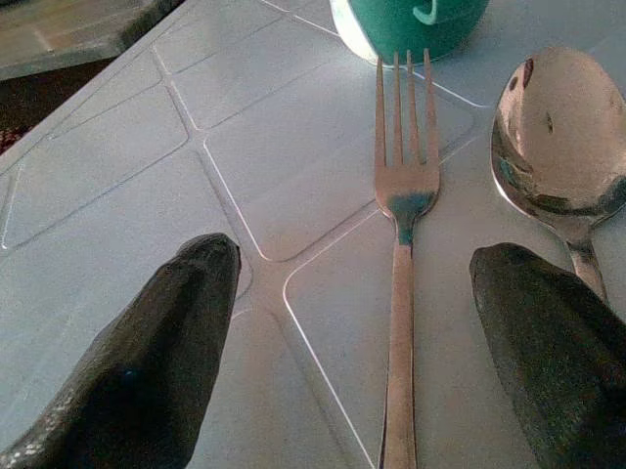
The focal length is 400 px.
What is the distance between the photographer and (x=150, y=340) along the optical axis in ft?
0.20

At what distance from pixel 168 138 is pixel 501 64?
0.17 meters

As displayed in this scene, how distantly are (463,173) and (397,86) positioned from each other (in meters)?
0.07

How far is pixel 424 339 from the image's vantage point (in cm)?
10.2

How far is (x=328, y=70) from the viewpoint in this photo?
0.717 feet

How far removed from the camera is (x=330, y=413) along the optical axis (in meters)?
0.10

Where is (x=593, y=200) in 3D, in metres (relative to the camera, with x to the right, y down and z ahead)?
(0.077, -0.008, 0.109)

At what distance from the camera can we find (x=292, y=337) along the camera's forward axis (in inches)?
4.44

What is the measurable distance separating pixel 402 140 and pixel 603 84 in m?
0.07

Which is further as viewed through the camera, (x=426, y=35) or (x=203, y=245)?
(x=426, y=35)

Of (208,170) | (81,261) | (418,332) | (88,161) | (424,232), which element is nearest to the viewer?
(418,332)

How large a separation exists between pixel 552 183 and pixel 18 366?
177 mm

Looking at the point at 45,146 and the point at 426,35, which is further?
the point at 45,146

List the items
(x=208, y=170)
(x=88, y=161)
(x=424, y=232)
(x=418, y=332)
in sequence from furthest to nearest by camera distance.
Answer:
(x=88, y=161) → (x=208, y=170) → (x=424, y=232) → (x=418, y=332)

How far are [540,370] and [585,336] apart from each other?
0.041 ft

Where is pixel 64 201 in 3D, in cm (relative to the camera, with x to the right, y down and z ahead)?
(-12.3, -1.3, 19.7)

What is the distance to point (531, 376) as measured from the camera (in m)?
0.07

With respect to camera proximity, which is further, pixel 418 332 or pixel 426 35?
pixel 426 35

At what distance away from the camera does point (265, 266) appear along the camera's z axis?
134 mm

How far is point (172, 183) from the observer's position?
183 millimetres

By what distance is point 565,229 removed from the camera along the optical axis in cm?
11.1

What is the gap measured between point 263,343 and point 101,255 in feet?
0.29

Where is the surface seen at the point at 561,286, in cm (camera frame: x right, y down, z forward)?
(4.6, 1.1, 7.3)
